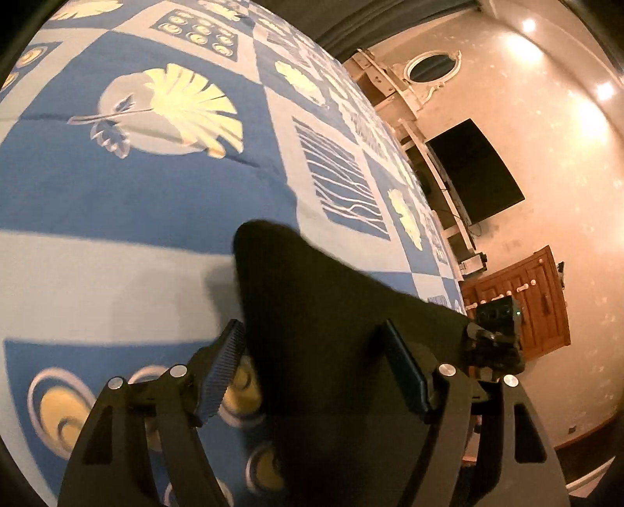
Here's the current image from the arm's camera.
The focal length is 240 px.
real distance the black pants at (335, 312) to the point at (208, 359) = 0.061 meters.
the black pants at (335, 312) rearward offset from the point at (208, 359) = 0.035 meters.
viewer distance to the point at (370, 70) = 1.871 meters.
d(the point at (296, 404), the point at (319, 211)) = 0.157 meters.
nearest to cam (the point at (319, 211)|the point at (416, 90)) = The point at (319, 211).
